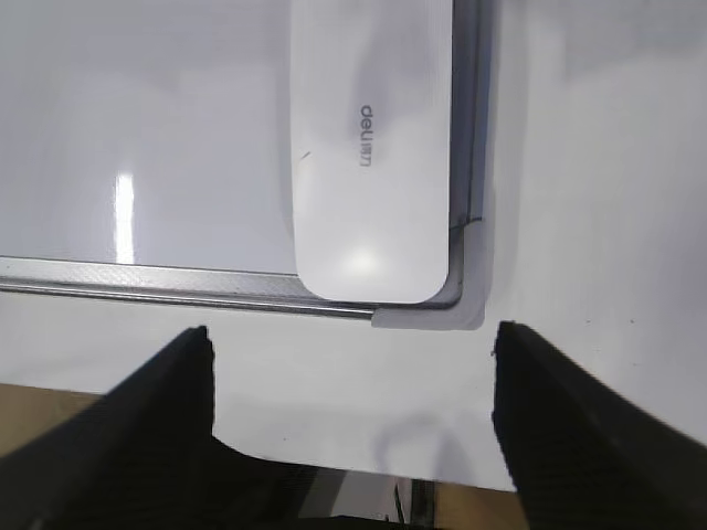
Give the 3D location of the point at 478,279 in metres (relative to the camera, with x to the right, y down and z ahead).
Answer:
(0.053, 0.015, 0.235)

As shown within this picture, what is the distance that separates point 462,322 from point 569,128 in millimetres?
96

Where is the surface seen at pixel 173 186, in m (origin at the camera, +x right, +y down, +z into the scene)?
(-0.091, -0.029, 0.270)

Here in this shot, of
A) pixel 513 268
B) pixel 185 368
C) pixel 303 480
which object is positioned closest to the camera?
pixel 185 368

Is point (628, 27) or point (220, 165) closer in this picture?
point (628, 27)

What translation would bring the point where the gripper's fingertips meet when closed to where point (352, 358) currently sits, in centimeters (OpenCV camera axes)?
(0.0, 3.0, 14.5)

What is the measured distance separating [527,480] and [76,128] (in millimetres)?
269

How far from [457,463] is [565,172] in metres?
0.14

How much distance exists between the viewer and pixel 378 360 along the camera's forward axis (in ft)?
0.86

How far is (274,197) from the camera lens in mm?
260

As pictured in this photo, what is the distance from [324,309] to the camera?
25.5 cm

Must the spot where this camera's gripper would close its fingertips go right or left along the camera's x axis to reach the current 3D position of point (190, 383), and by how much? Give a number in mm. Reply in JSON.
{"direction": "left", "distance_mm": 31}

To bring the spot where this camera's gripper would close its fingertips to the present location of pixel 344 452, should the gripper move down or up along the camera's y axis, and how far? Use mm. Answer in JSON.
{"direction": "down", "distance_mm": 78}

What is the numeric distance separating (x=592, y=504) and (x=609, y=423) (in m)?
0.01

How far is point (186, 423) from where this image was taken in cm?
10.2

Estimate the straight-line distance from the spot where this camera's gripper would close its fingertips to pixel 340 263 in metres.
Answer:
0.10

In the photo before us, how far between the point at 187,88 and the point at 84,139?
2.42 inches

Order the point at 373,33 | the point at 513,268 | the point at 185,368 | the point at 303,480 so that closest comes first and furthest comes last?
the point at 185,368, the point at 373,33, the point at 513,268, the point at 303,480

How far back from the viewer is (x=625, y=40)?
23.0 cm

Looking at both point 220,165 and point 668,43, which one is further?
point 220,165

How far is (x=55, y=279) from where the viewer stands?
0.29 metres

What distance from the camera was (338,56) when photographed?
21.0 cm

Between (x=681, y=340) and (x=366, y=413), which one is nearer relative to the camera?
(x=681, y=340)

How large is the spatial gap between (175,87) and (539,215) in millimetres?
184

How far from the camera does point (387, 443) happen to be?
0.27 meters

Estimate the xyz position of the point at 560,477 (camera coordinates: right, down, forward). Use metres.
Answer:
(0.033, 0.037, 0.088)

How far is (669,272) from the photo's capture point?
0.23 metres
